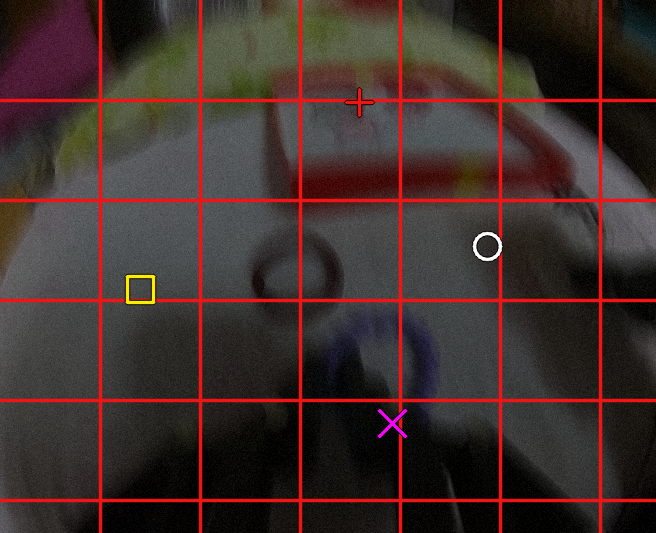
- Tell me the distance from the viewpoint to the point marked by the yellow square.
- I'd say 15.3 centimeters.
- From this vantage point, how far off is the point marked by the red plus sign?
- Close to 29.2 centimeters.
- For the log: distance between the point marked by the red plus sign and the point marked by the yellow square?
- Estimated: 28.9 centimeters.
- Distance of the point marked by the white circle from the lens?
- It's about 16.2 centimeters away.
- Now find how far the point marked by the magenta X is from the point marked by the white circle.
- The distance is about 13.6 centimeters.
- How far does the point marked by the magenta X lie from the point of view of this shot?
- 6.9 centimeters.
